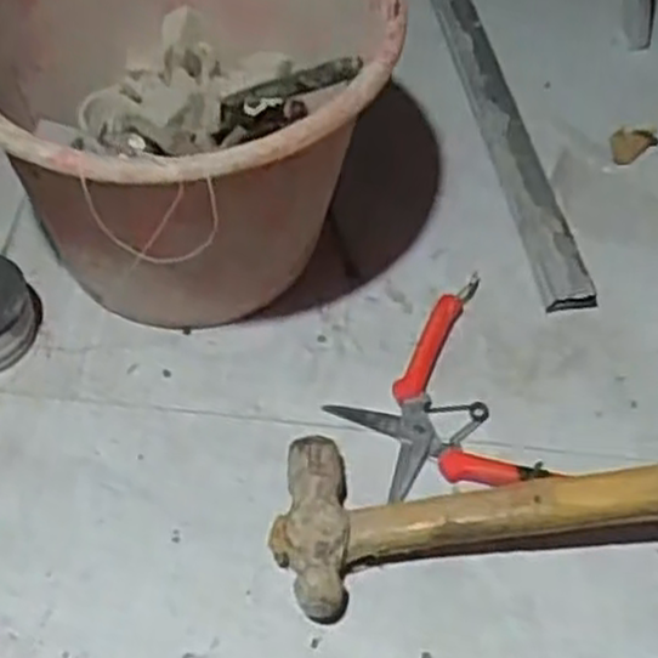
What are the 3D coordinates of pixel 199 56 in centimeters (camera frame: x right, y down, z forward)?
(-10.2, -21.3, 75.3)

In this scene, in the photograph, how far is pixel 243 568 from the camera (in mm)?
569

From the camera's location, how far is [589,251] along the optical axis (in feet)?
2.40

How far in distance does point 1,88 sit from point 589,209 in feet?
1.50

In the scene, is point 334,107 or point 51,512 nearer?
point 334,107

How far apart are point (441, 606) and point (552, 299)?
0.26 m

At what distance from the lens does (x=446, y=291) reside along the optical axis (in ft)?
2.33

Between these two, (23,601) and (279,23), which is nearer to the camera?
(23,601)

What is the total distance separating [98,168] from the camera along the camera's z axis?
19.94 inches

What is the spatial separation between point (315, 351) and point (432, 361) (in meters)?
0.09

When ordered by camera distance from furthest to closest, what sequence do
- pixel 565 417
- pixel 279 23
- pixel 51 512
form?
pixel 279 23
pixel 565 417
pixel 51 512

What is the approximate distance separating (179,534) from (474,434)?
206mm

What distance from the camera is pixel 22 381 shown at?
657mm

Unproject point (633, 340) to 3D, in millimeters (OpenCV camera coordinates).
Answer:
(217, 9, 702)

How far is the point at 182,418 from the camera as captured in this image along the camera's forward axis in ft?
2.10

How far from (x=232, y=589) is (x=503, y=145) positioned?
0.44 meters

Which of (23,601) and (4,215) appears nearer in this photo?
(23,601)

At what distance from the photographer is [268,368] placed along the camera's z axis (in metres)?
0.67

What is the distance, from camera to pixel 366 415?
2.104ft

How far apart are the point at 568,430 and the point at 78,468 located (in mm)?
330

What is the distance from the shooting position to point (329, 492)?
0.57 metres

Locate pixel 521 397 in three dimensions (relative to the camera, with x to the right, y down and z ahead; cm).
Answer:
(13.2, 4.8, 66.4)

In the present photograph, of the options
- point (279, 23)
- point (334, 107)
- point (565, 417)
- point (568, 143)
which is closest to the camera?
point (334, 107)
